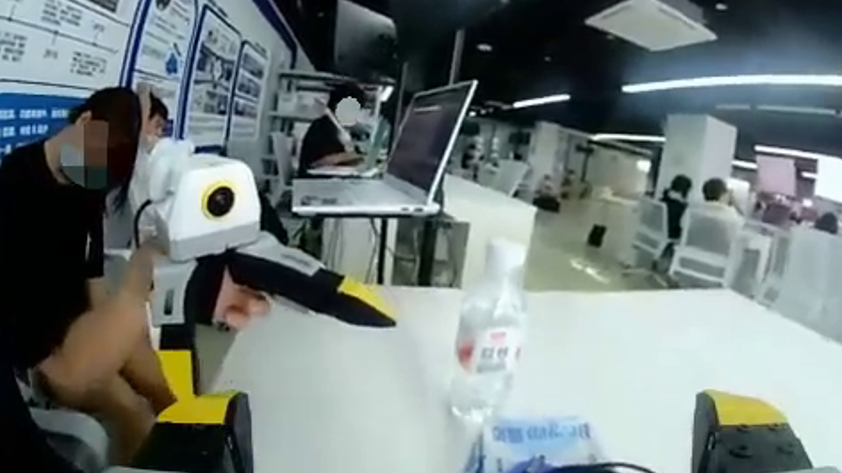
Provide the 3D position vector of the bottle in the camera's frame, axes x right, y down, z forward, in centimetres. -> (1.9, 8.0, 30.3)
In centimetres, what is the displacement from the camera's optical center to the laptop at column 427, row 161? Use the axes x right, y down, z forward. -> (-7.8, -12.7, 71.2)
